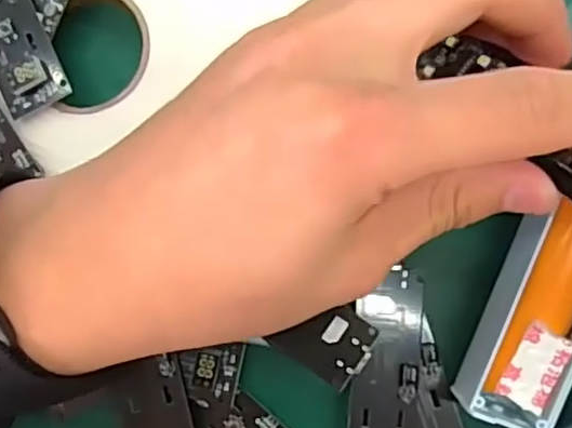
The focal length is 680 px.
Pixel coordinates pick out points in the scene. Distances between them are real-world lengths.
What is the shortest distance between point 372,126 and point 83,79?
0.456 feet

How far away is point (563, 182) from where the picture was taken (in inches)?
7.17

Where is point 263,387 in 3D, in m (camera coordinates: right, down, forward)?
(-0.009, 0.063, 0.243)

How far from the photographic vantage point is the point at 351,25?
0.164 meters

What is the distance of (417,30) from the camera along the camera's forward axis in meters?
0.168

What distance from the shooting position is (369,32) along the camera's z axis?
0.540 ft

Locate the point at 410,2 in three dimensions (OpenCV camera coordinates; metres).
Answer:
(0.028, -0.049, 0.166)

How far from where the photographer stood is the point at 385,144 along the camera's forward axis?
0.149m

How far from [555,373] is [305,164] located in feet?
0.393

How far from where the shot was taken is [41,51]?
23.3cm

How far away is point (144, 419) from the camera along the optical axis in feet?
0.746

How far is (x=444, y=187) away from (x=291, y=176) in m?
0.051

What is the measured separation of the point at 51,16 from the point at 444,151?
0.497 feet

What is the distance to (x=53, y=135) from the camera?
234 mm

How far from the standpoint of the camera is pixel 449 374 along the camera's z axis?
24.3cm

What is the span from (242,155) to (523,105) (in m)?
0.062

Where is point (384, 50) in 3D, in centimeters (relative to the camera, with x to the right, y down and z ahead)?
(2.2, -3.8, 16.6)
